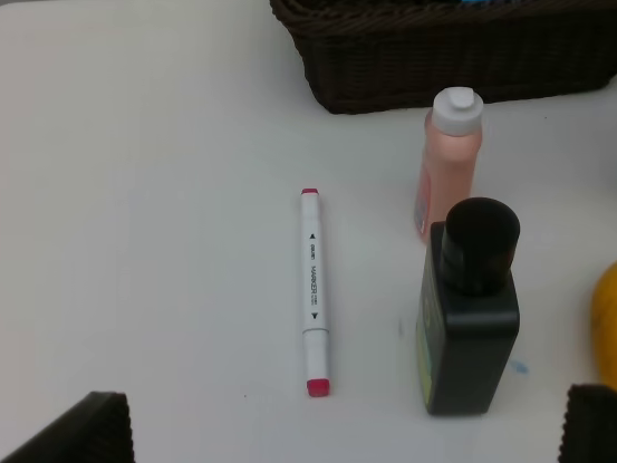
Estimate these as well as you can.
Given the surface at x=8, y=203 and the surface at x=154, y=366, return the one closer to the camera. the surface at x=154, y=366
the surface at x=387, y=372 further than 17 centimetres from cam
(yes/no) yes
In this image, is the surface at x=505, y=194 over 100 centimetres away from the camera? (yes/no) no
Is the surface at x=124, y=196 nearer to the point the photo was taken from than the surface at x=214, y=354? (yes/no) no
